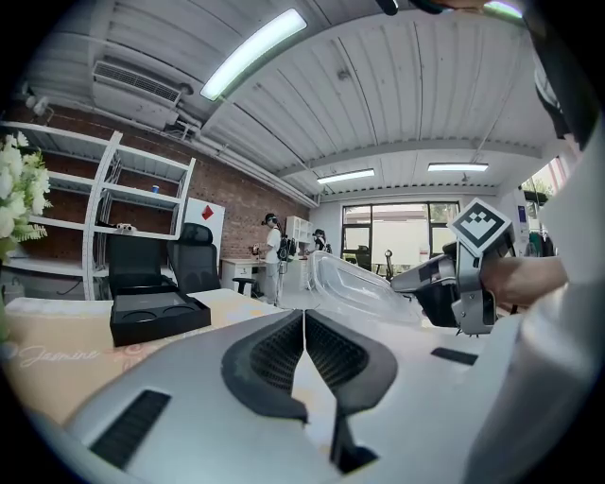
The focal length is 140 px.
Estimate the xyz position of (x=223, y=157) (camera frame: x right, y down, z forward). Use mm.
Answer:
(-1345, -1445, 2072)

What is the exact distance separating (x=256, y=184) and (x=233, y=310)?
3.114 m

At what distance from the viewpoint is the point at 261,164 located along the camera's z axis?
9.723 ft

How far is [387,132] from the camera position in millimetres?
1714

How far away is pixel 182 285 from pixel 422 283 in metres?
1.296

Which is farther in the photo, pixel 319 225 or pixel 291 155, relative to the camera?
pixel 319 225

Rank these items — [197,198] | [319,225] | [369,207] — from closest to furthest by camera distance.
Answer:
[197,198], [369,207], [319,225]

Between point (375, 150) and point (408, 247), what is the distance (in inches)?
106.53

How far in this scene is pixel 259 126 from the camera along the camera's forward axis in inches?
72.90

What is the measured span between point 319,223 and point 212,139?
367.9 cm

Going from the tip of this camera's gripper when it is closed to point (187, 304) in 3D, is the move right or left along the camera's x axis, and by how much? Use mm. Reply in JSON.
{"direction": "left", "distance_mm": 319}

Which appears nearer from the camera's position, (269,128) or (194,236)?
(194,236)

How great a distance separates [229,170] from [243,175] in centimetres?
33.4

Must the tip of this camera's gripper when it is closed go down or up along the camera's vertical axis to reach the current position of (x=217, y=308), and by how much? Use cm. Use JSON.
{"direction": "down", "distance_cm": 15.8}

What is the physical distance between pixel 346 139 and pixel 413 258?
10.941 feet

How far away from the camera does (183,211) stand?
1.431 m

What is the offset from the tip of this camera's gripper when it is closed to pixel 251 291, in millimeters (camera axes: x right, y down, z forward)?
(-992, 943, 2538)

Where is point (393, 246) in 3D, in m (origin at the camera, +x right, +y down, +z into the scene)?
(2.546, 0.140, 3.567)

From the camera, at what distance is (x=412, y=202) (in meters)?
3.378

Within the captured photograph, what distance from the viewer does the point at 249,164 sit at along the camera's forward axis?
93.12 inches

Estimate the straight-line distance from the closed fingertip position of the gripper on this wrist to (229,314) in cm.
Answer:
37.3

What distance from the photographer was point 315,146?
7.654ft

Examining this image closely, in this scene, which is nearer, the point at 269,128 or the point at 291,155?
the point at 269,128

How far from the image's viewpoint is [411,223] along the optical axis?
3.362 metres

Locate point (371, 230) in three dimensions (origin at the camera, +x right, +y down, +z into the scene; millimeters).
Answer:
(2055, -324, 3937)

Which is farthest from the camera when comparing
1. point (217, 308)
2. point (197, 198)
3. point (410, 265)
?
point (410, 265)

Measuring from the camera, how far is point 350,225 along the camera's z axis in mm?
4291
